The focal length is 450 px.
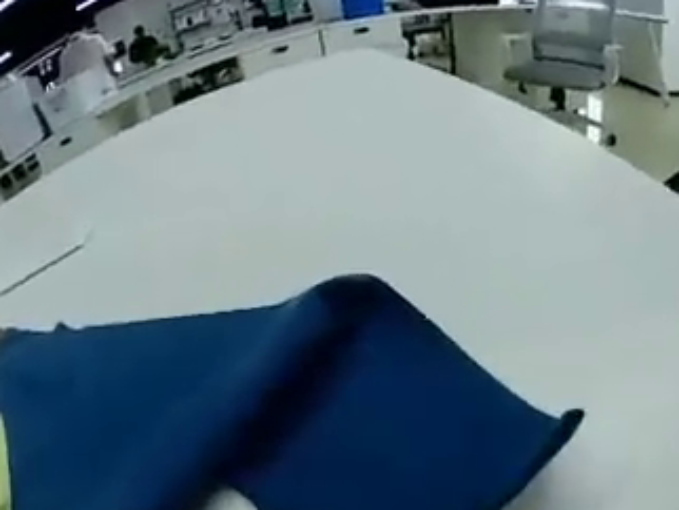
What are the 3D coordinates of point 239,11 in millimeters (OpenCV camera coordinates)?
(-1479, -3423, 5426)

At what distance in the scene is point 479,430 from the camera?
128 millimetres

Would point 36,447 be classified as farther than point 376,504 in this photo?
Yes

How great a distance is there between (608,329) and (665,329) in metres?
0.028

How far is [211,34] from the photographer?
5188 millimetres

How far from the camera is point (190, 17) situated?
212.79 inches

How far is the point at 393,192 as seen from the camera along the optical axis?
30.3 centimetres

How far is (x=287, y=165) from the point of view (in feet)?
1.301

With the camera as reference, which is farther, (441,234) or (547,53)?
(547,53)

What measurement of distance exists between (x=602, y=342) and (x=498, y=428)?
69 millimetres

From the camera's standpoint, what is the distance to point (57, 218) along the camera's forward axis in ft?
1.730

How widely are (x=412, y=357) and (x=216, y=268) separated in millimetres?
158

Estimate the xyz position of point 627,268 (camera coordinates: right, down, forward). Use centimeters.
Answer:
(14.2, 0.1, 19.0)

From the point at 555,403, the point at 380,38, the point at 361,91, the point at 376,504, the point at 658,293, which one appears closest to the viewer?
the point at 376,504

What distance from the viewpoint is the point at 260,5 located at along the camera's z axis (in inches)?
203.39

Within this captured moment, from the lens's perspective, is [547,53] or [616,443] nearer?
[616,443]

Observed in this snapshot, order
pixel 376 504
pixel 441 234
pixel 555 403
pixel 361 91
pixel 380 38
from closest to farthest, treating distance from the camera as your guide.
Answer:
pixel 376 504
pixel 555 403
pixel 441 234
pixel 361 91
pixel 380 38

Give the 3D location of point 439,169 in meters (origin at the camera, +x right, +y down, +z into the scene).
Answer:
(0.071, -0.065, 0.319)

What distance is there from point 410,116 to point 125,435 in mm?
382

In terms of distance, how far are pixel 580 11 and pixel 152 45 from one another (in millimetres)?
4791

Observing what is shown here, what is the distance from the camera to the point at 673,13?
2604 millimetres

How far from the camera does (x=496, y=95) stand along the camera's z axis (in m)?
0.457

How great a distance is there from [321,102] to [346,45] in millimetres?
1760
